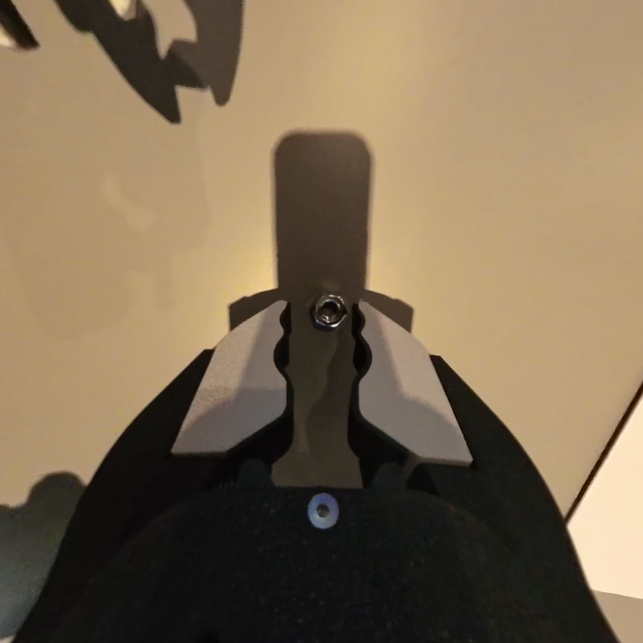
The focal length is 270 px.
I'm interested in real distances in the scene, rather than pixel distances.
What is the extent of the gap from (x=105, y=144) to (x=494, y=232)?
0.646 ft

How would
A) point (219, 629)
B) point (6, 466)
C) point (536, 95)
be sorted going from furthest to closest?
point (6, 466) > point (536, 95) > point (219, 629)

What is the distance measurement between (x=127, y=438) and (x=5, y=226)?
150mm

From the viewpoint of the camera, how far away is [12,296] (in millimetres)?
140

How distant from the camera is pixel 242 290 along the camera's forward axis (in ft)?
0.474

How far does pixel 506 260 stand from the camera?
0.145 metres

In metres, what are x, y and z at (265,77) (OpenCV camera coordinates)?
(-0.026, -0.112, 0.124)

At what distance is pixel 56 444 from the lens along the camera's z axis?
16.0cm

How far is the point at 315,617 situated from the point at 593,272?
7.80 inches

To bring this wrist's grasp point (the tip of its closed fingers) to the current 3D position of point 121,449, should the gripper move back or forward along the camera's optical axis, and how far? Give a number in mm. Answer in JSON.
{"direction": "back", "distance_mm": 81}

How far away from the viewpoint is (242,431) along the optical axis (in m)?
0.066

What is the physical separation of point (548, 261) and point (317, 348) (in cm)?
13.4

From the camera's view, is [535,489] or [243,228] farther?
[243,228]

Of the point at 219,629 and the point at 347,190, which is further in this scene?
the point at 347,190

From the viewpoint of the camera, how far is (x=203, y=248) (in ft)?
0.456

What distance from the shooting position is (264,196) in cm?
13.5

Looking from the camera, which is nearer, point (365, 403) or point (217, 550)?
point (217, 550)

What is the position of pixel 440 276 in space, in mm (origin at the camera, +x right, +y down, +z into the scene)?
(65, -24, 146)

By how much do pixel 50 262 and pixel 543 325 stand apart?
267 millimetres

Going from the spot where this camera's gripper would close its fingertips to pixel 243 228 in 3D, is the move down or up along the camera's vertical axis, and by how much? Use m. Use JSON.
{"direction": "up", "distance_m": 0.037}

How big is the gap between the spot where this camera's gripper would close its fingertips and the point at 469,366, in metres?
0.096

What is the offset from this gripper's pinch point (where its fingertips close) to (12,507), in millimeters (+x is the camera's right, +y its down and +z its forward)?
(-192, 127, 25)

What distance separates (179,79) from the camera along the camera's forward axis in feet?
0.402

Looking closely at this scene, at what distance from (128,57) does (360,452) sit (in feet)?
0.615

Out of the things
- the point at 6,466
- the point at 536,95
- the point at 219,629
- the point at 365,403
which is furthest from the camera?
the point at 6,466

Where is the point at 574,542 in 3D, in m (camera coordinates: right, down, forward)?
(0.173, 0.151, 0.185)

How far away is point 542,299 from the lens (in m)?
0.150
